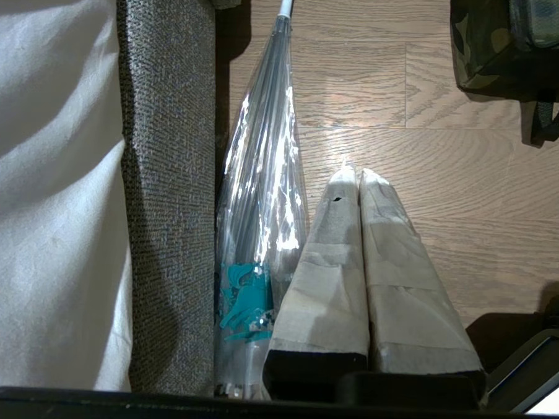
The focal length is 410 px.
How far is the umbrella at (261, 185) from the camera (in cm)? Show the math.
Physical size ~ 11.1 cm
Opposite edges: (222, 185), (303, 186)
Size in pixels = sqrt((303 - 222)**2 + (186 - 185)**2) = 81 px
Distance = focal length * physical size / size in pixels = 410 * 11.1 / 81 = 56.2 cm
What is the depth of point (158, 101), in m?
0.318
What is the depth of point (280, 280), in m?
0.509
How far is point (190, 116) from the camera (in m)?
0.391
